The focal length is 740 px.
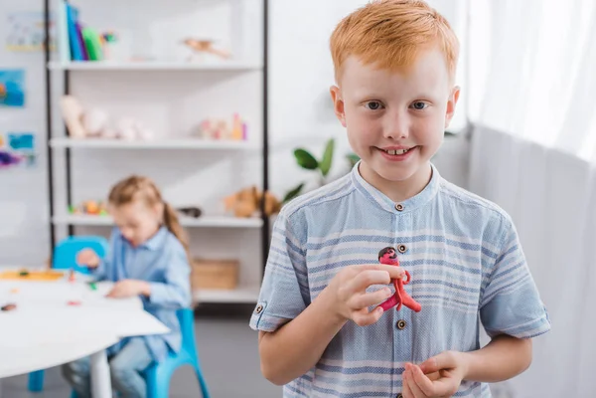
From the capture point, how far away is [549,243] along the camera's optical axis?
226cm

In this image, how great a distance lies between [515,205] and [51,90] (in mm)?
2821

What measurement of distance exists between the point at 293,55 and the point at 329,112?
383 mm

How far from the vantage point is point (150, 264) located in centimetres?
254

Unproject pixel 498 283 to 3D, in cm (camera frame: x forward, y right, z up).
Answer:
(93, 25, -11)

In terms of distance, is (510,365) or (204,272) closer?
(510,365)

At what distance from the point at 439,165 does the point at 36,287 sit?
7.87ft

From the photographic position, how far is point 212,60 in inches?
159

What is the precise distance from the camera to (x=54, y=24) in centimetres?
424

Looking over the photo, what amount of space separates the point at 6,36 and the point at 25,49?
0.14 meters

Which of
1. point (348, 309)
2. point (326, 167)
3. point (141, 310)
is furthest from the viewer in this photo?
point (326, 167)

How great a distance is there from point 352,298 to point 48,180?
3854 millimetres

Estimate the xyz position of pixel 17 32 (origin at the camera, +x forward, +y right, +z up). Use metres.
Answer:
(4.27, -1.63, 0.97)

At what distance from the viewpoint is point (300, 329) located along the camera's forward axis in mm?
877

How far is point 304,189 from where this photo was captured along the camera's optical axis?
421 cm

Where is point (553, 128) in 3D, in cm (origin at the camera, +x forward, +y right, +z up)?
(231, 80, 22)

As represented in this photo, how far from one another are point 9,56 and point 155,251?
2347mm

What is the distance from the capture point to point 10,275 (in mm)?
2539

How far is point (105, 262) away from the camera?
8.57ft

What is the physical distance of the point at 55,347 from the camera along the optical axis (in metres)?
1.75

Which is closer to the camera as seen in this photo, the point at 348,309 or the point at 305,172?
the point at 348,309

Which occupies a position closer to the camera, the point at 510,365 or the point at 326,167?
the point at 510,365

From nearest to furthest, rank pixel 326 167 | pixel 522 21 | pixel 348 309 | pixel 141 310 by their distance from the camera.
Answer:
1. pixel 348 309
2. pixel 141 310
3. pixel 522 21
4. pixel 326 167
